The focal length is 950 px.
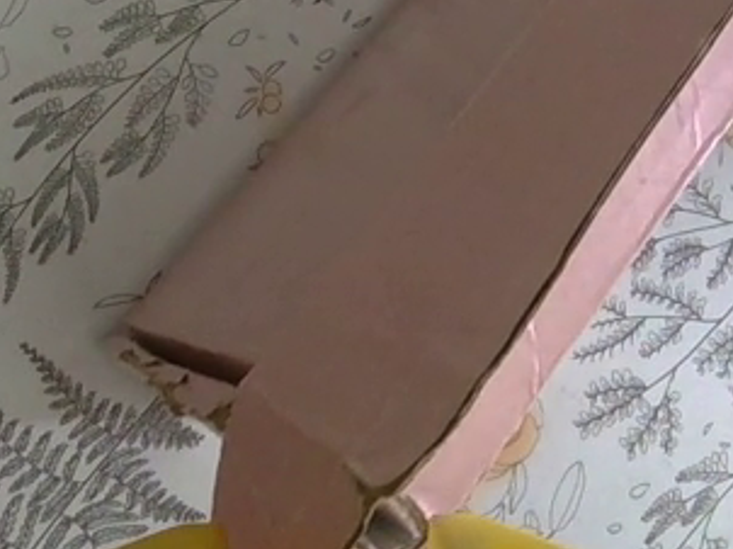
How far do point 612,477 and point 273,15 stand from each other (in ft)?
0.53

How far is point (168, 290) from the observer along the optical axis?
22.8cm

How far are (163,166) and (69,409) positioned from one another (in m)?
0.06

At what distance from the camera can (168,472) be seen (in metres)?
0.23

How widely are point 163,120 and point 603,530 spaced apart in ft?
0.55

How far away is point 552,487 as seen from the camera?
27.1cm

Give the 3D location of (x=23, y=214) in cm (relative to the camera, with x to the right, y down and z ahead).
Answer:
(-8.3, -1.4, 22.3)

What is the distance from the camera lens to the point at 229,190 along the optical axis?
9.46 inches

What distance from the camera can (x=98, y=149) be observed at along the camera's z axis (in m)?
0.23

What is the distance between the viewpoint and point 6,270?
22.1 cm

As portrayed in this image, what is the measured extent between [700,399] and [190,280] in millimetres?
159

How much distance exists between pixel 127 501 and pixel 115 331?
0.04 metres

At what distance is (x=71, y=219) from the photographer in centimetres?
22.7

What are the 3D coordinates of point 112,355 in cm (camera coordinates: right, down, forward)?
(-6.2, 2.0, 23.0)

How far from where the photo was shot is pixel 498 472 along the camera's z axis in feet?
0.87

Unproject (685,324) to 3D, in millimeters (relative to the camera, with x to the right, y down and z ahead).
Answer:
(94, 14, 287)

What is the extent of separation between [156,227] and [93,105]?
1.33 inches

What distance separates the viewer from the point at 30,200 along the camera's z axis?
0.22 meters
